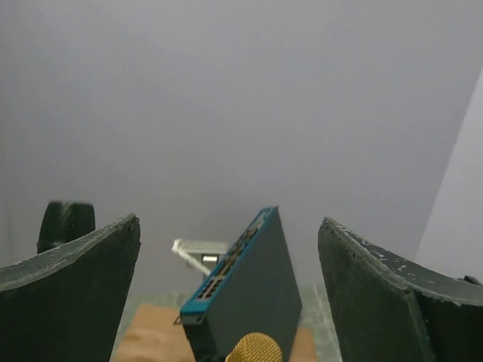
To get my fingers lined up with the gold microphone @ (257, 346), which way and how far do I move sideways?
1.9 cm right
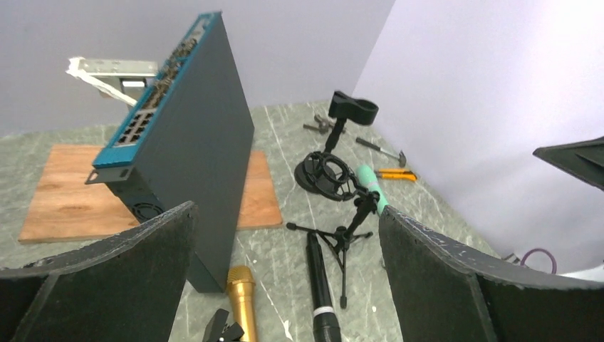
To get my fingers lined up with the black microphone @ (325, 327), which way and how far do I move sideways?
4.5 cm right
